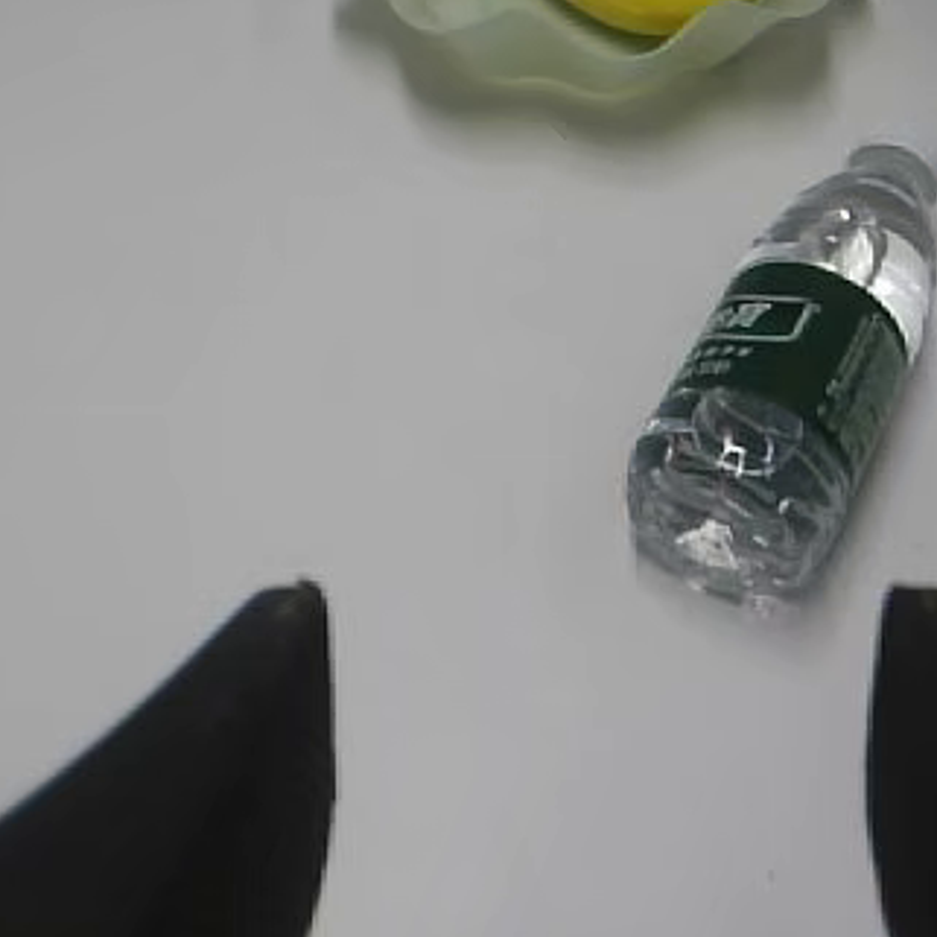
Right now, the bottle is 25.8 centimetres from the gripper tips.
